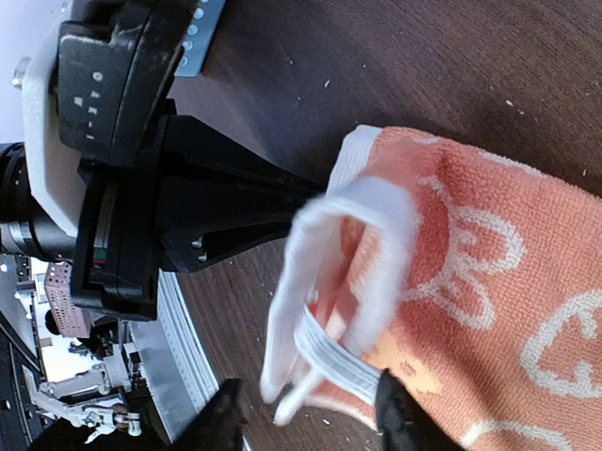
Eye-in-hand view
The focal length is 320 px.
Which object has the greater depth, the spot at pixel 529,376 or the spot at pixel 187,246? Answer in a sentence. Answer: The spot at pixel 187,246, it's more distant.
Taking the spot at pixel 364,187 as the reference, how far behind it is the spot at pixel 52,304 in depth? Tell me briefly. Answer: 46.8cm.
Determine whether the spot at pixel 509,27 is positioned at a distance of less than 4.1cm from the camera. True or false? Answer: False
